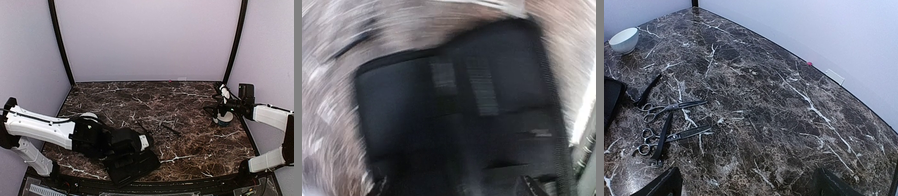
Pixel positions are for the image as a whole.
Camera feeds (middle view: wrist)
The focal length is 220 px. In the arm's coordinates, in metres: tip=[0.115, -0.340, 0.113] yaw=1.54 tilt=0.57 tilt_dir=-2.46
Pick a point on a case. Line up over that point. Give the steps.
Case: at (462, 103)
Where the gripper would land: (498, 135)
Error right in the picture ≈ -0.034 m
Error up in the picture ≈ 0.026 m
Picture right, in the arm's axes = (cos(yaw), sin(yaw)) = (cos(1.54), sin(1.54)) = (0.031, 1.000)
Picture up, in the arm's axes = (-sin(yaw), cos(yaw)) = (-1.000, 0.031)
Move = error right × picture right + error up × picture up = -0.034 × (0.031, 1.000) + 0.026 × (-1.000, 0.031) = (-0.027, -0.033) m
Goal = tip + move = (0.115, -0.340) + (-0.027, -0.033) = (0.088, -0.373) m
Length of the move = √((-0.027)² + (-0.033)²) = 0.043 m
Lined up before moving (within 0.02 m)? 0.043 ≥ 0.02, so no
